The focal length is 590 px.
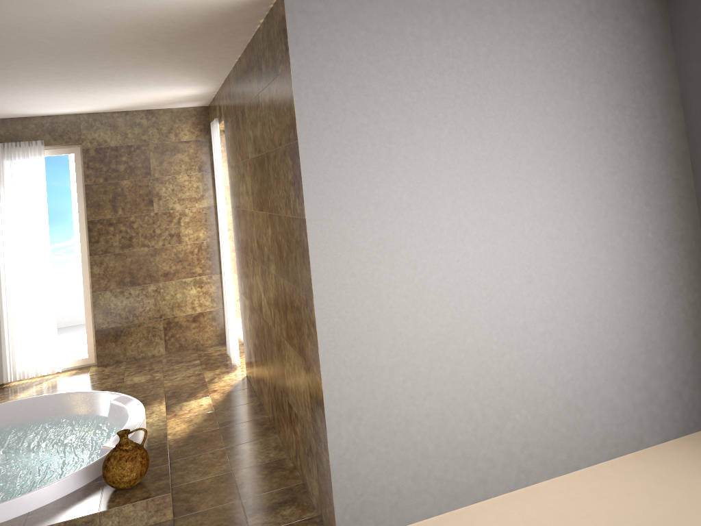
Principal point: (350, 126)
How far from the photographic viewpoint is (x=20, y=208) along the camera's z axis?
18.7 ft

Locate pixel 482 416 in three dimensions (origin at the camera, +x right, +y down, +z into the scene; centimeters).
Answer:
(64, 140, 286)

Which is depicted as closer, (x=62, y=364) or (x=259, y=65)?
(x=259, y=65)

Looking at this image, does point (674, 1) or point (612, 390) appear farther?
point (674, 1)

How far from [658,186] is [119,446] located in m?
3.24

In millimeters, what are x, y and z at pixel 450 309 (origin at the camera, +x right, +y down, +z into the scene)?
(483, 884, 2869)

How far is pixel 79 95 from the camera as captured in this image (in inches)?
195

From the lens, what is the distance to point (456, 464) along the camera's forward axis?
9.17 feet

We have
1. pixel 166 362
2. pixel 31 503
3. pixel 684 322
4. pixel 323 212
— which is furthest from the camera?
pixel 166 362

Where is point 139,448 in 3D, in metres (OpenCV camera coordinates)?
(-1.10, 1.68, 3.09)

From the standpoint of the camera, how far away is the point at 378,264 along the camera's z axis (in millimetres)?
2777

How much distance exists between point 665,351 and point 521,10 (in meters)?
2.02

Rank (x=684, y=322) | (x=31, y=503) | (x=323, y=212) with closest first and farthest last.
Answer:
(x=323, y=212)
(x=31, y=503)
(x=684, y=322)

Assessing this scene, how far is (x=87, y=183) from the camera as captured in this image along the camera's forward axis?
5.91 m

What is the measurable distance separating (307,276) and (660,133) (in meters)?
2.20

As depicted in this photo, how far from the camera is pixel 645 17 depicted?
3467 millimetres

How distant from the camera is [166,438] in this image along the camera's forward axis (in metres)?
3.62

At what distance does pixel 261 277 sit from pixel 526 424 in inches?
72.9

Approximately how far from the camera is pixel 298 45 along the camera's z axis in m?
2.77

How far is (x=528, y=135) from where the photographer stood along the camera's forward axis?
10.2ft

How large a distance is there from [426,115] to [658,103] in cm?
149

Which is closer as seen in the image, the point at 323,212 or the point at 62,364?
the point at 323,212

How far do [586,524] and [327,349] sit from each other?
1335 millimetres
